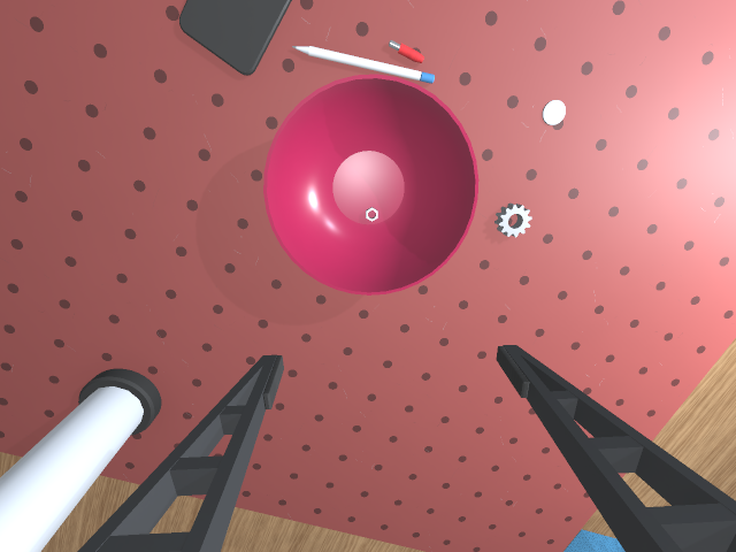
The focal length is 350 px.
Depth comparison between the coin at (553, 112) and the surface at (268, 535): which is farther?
the surface at (268, 535)
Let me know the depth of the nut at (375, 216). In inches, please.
about 14.9 inches
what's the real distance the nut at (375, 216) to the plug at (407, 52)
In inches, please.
about 6.2 inches
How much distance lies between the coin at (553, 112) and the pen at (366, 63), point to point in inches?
about 7.8 inches
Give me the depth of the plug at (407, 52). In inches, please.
about 13.0 inches
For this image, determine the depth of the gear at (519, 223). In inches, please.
about 15.3 inches
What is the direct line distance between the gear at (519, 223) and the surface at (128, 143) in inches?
about 16.6 inches
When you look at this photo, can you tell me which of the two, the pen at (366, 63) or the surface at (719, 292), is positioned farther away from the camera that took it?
the surface at (719, 292)
